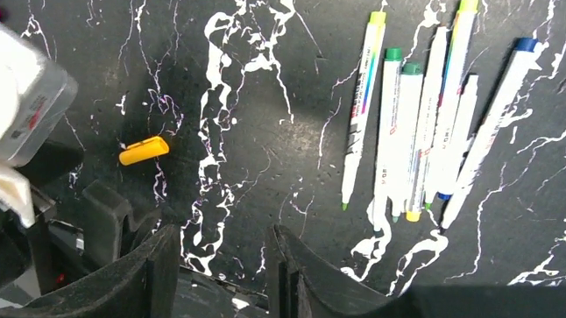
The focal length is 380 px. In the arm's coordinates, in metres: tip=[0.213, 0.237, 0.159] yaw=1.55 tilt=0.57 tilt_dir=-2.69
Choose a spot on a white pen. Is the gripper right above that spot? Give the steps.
White pen: at (522, 62)
Going straight down, the gripper lands at: (282, 141)
Gap right in the picture ≈ 0.141 m
Gap up in the picture ≈ 0.060 m
Picture right, in the arm's axes = (cos(yaw), sin(yaw)) = (cos(1.55), sin(1.55)) = (0.021, 1.000)
Picture up, in the arm's axes = (-sin(yaw), cos(yaw)) = (-1.000, 0.021)
Move = gap right × picture right + gap up × picture up = 0.141 × (0.021, 1.000) + 0.060 × (-1.000, 0.021) = (-0.057, 0.142) m
Target = tip + move = (0.213, 0.237) + (-0.057, 0.142) = (0.156, 0.379) m
Distance to move = √((-0.057)² + 0.142²) = 0.153 m
Lined up (within 0.02 m)? 0.153 ≥ 0.02, so no
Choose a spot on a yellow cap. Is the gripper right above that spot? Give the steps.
Yellow cap: at (148, 149)
Going straight down, the gripper lands at: (282, 141)
Gap right in the picture ≈ -0.103 m
Gap up in the picture ≈ -0.010 m
Picture right, in the arm's axes = (cos(yaw), sin(yaw)) = (cos(1.55), sin(1.55)) = (0.021, 1.000)
Picture up, in the arm's axes = (-sin(yaw), cos(yaw)) = (-1.000, 0.021)
Move = gap right × picture right + gap up × picture up = -0.103 × (0.021, 1.000) + (-0.010) × (-1.000, 0.021) = (0.008, -0.103) m
Target = tip + move = (0.213, 0.237) + (0.008, -0.103) = (0.221, 0.134) m
Distance to move = √(0.008² + (-0.103)²) = 0.103 m
Lined up (within 0.02 m)? 0.103 ≥ 0.02, so no
